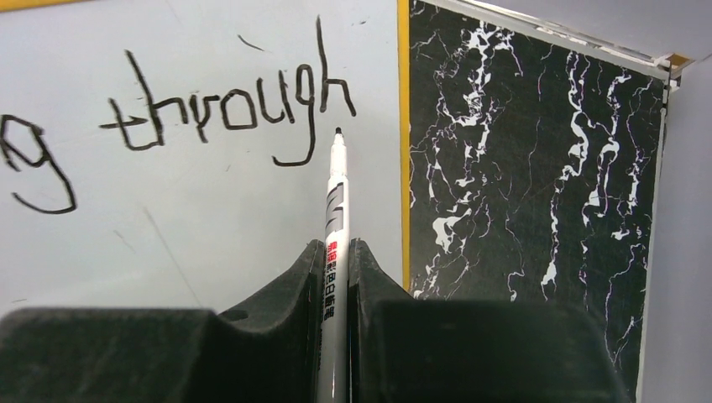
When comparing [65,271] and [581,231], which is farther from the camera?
[581,231]

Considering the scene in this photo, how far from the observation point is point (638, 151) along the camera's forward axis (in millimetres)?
440

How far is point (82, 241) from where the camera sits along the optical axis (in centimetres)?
23.0

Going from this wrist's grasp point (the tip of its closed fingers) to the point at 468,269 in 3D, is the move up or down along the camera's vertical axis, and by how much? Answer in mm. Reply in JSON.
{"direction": "down", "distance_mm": 50}

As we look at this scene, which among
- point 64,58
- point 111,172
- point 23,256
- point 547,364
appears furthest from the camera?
point 23,256

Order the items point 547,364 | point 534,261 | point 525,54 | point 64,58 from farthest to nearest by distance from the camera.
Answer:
point 525,54
point 534,261
point 64,58
point 547,364

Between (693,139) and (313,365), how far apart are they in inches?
21.86

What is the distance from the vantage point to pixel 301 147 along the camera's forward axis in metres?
0.216

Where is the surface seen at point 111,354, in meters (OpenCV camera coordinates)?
(-0.022, 0.013, 0.032)

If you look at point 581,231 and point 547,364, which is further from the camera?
point 581,231

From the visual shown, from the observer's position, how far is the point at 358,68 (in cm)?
19.1

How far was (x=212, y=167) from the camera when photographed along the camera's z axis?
0.701 ft

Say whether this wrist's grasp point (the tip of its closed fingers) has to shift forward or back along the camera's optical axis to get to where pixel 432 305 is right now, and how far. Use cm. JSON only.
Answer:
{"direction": "back", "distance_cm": 11.4}

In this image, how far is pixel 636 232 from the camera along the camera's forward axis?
1.355 feet

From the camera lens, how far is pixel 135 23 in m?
0.160

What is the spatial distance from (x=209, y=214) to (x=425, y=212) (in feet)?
0.772

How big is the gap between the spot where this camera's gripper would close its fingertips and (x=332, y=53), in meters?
0.101

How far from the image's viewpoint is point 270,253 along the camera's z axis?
268 mm

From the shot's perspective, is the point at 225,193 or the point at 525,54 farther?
the point at 525,54

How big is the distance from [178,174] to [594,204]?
1.418ft

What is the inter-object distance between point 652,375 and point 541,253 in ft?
0.541

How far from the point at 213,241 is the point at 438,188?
25.0 cm

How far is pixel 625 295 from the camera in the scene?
1.290 feet

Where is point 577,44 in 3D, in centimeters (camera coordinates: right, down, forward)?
(29.3, -21.4, 47.8)

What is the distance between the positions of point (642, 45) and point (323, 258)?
0.582m

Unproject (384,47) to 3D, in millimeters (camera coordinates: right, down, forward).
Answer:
(14, -81, 186)

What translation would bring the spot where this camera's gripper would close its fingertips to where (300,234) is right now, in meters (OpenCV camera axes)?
(-0.033, 0.003, 0.112)
